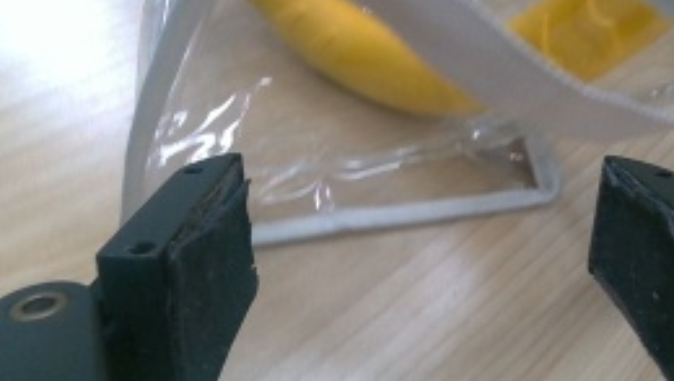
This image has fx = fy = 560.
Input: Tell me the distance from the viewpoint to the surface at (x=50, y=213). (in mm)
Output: 269 millimetres
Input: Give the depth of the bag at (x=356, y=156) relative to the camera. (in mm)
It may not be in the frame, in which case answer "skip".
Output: 291 millimetres
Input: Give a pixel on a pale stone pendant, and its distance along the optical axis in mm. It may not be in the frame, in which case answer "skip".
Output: skip
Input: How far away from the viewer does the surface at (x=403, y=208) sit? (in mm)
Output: 266 millimetres
